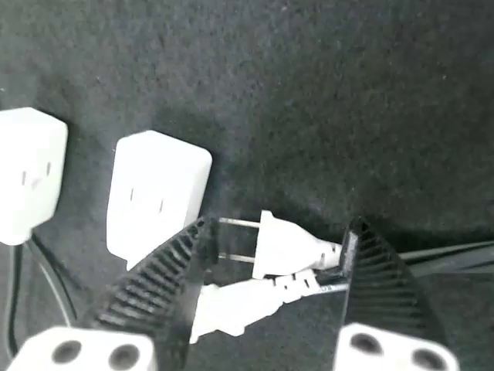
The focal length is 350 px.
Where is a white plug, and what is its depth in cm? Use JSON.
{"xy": [33, 137], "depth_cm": 13.2}
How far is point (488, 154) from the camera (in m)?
0.110
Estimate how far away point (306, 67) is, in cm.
11.6
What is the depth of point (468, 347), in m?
0.132
